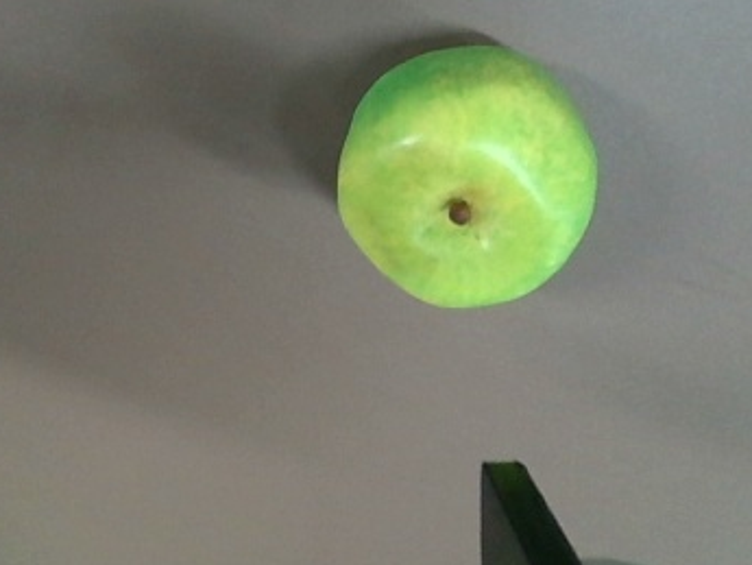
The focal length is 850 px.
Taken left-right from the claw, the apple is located 6.1 centimetres to the right.
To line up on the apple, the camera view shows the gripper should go up.
